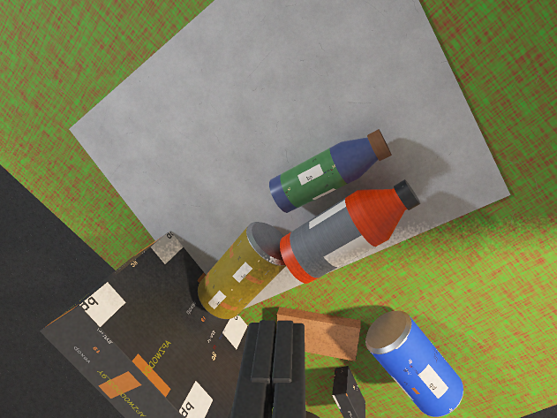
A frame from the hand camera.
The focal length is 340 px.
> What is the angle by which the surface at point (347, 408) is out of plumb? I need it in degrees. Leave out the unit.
89
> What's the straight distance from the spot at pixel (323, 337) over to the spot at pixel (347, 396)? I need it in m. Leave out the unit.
0.08
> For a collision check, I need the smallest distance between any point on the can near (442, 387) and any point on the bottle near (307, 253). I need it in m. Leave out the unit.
0.11
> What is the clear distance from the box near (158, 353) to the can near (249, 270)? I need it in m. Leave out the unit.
0.01
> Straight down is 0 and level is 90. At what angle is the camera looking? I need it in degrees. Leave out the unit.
26
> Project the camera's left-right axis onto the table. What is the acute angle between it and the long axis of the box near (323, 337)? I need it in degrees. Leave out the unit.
1
